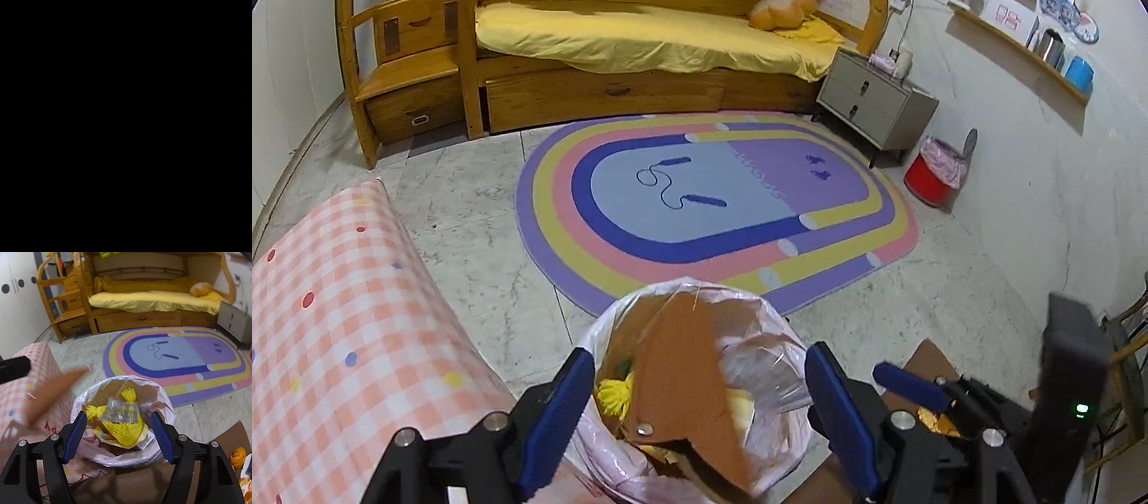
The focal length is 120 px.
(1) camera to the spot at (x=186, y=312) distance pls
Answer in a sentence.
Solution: The camera is 105.2 centimeters from the spot at (x=186, y=312).
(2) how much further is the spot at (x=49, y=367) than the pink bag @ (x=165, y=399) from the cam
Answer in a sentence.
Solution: The spot at (x=49, y=367) is farther by 7.1 centimeters.
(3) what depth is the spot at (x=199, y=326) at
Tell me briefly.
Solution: 117.2 centimeters from the camera.
